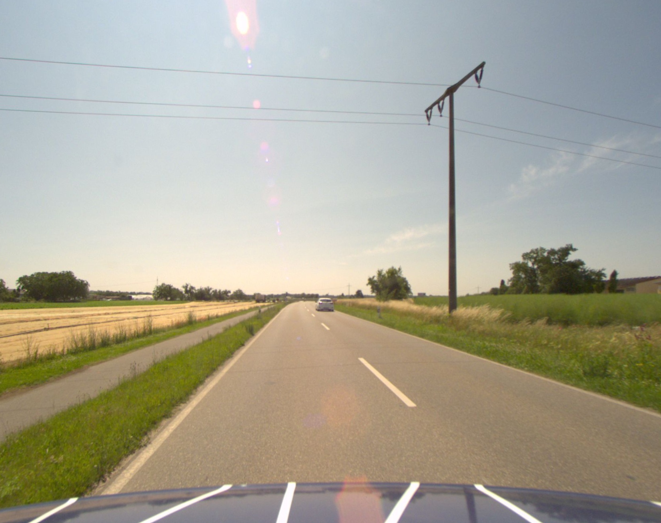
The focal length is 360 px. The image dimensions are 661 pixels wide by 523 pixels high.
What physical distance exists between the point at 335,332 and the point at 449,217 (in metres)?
7.98

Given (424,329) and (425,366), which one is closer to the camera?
(425,366)

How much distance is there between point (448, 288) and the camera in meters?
18.5

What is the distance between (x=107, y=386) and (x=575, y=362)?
35.1 ft

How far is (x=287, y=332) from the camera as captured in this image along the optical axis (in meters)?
16.6

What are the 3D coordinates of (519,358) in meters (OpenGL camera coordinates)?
(4.64, -2.43, -9.39)

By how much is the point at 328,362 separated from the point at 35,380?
24.8ft

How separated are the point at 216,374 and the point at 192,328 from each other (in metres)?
17.0

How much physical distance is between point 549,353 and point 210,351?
9070 millimetres

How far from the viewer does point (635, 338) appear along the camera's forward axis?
1036 cm

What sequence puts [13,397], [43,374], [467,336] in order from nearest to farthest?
[13,397] < [43,374] < [467,336]

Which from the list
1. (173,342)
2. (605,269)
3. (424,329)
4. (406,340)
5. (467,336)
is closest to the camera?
(467,336)

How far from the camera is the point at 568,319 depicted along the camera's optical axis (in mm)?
17010

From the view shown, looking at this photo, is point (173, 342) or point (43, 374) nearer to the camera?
point (43, 374)

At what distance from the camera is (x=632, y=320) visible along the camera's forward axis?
1644 cm

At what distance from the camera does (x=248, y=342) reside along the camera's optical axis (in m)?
12.9

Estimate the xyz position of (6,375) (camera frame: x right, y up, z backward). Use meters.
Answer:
(-8.76, -3.02, -8.70)

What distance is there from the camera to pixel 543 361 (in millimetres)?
8757

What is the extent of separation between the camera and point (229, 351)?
9.81m

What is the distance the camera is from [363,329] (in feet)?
60.8

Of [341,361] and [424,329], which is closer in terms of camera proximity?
[341,361]

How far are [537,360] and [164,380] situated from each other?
8.68 metres

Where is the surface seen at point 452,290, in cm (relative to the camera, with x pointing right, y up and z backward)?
(581, -145, -1839)
